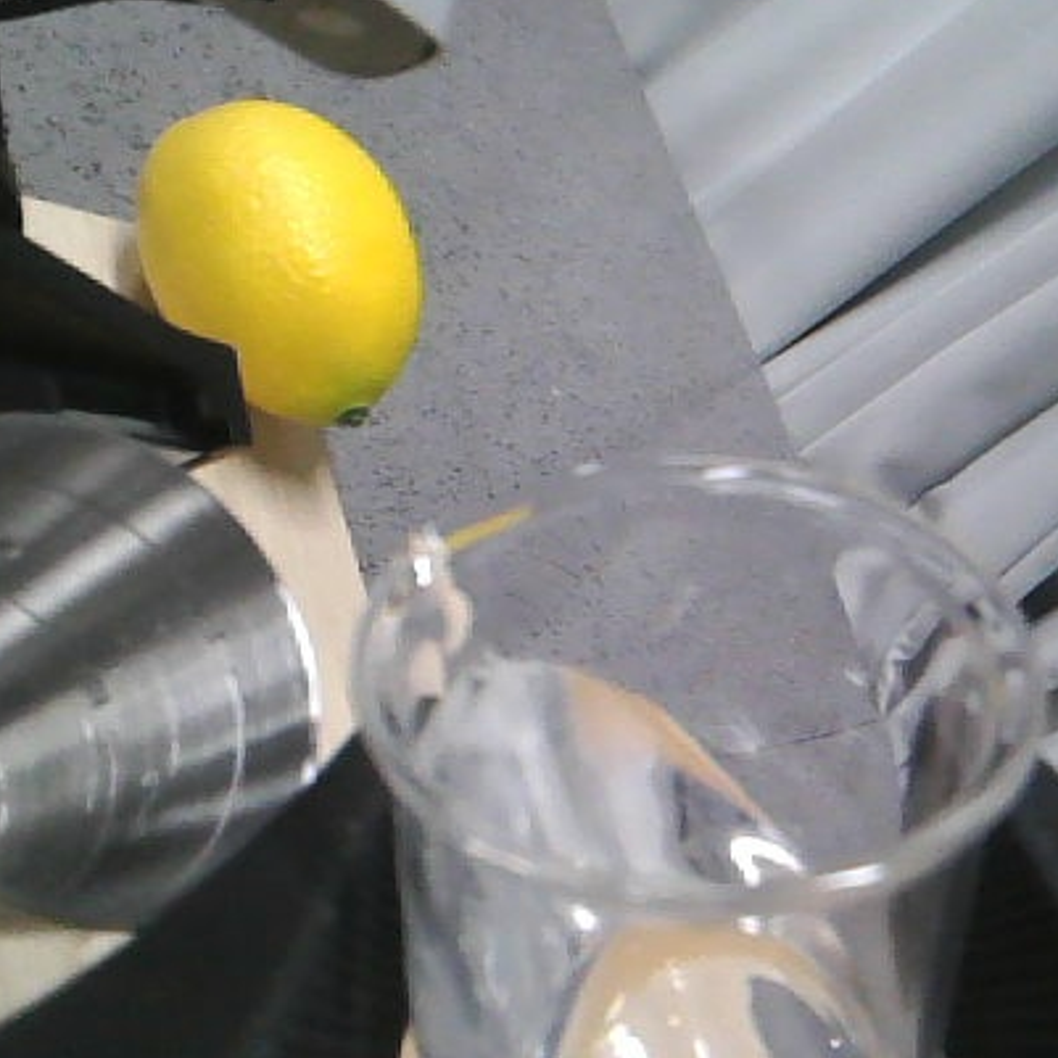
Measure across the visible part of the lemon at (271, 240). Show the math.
Physical size ≈ 7.9 cm
Endpoints: (164, 133), (399, 368)
Size in pixels = √((399 - 164)² + (368 - 133)²) = 332 px
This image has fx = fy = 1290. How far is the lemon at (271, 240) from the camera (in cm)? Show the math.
Depth = focal length · physical size / size in pixels = 1290 · 7.9 / 332 = 30.7 cm
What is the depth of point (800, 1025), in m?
0.098
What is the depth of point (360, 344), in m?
0.315
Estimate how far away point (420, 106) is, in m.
0.537
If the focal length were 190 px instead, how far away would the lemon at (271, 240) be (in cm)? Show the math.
Depth = focal length · physical size / size in pixels = 190 · 7.9 / 332 = 4.5 cm
